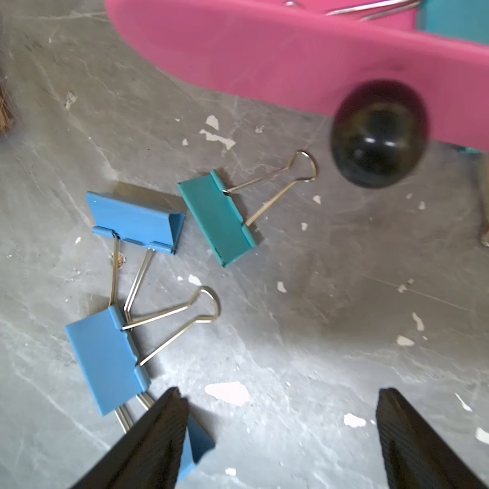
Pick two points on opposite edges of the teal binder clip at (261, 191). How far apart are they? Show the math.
Real size ≈ 8.1 cm
Edges: (199, 226), (315, 161)
Size in pixels = √((315 - 199)² + (226 - 161)²) = 133 px
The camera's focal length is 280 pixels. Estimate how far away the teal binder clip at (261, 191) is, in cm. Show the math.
Distance from the camera = focal length × real size / size in pixels = 280 × 8.1 / 133 = 17.1 cm
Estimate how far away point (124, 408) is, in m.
0.171
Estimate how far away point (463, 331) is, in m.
0.167
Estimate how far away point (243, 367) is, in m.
0.170
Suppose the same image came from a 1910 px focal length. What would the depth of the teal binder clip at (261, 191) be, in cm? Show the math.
Distance from the camera = focal length × real size / size in pixels = 1910 × 8.1 / 133 = 116.3 cm
